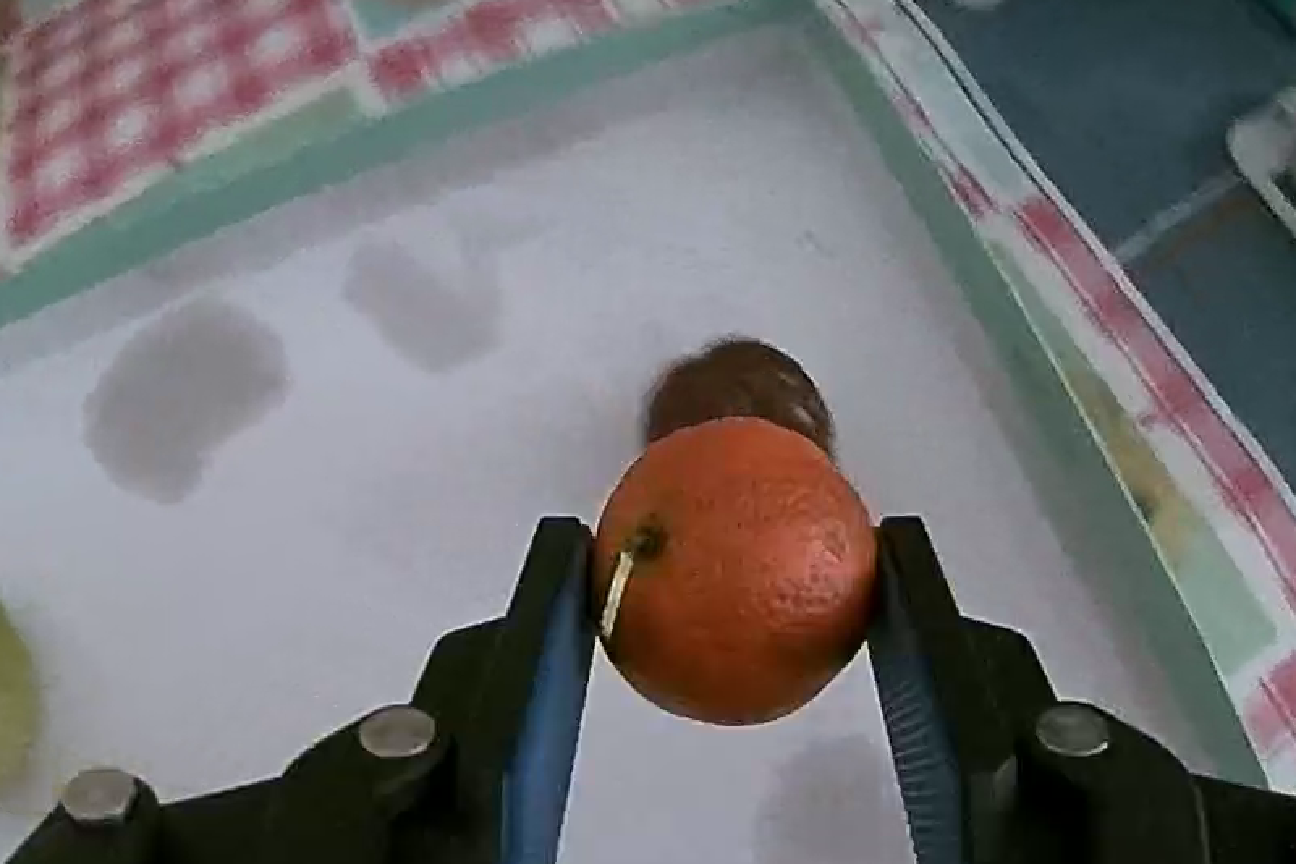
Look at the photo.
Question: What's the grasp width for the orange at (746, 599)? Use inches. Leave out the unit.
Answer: 1.2

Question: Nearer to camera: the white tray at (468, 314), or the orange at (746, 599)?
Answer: orange

